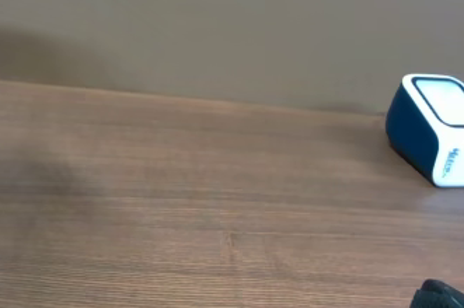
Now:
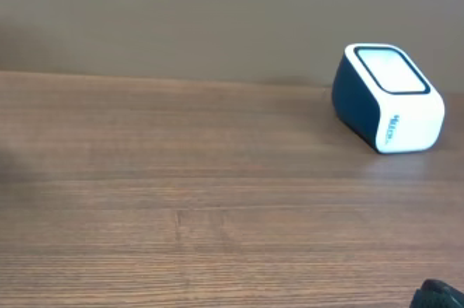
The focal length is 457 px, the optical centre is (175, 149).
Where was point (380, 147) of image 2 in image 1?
[437, 180]
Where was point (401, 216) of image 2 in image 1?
[461, 253]
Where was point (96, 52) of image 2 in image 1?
[150, 71]
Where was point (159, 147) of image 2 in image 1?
[212, 169]
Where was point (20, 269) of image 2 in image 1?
[79, 282]
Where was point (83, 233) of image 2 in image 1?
[139, 250]
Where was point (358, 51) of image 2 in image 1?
[416, 81]
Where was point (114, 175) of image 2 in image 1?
[168, 194]
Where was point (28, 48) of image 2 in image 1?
[86, 65]
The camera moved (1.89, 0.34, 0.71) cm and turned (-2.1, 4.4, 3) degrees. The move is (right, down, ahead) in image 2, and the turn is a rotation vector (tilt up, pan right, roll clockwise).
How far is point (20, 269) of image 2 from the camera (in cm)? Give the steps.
Match in image 1: (79, 282)
Lens distortion: small
Corrected for the turn = (79, 282) rotated by (2.1, -4.4, -3) degrees = (50, 272)
Shift in x = 50 - 20 = 30 px
Pixels from centre = 50 - 175 = -125 px
Depth = (focal length × move right - pixels from centre × move ahead) / shift = (457 × 1.89 - (-125) × 0.71) / 30 = (863.73 - (-88.75)) / 30 = 952.48 / 30 = 31.7 cm
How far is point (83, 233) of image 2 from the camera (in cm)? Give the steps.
Match in image 1: (139, 250)
Lens distortion: small
Corrected for the turn = (139, 250) rotated by (2.1, -4.4, -3) degrees = (109, 236)
Shift in x = 109 - 83 = 26 px
Pixels from centre = 109 - 175 = -66 px
Depth = (focal length × move right - pixels from centre × move ahead) / shift = (457 × 1.89 - (-66) × 0.71) / 26 = (863.73 - (-46.86)) / 26 = 910.59 / 26 = 35.0 cm
